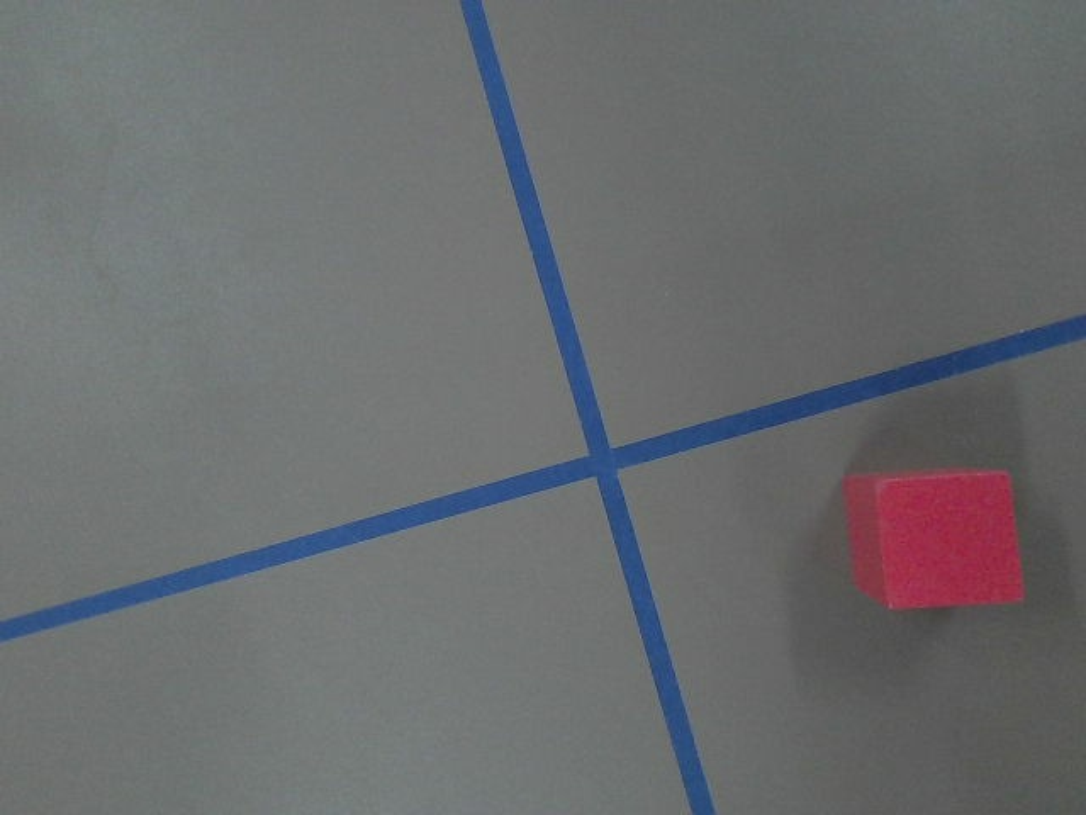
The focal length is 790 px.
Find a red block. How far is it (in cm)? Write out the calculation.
Pixel: (934, 533)
Edges: (851, 543), (1016, 533)
Apparent size = √((1016 − 851)² + (543 − 533)²) = 165 px
True size ≈ 6.2 cm
Depth = focal length × true size / apparent size = 790 × 6.2 / 165 = 29.7 cm
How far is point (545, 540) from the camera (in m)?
0.367
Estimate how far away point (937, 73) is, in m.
0.351
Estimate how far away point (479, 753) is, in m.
0.369
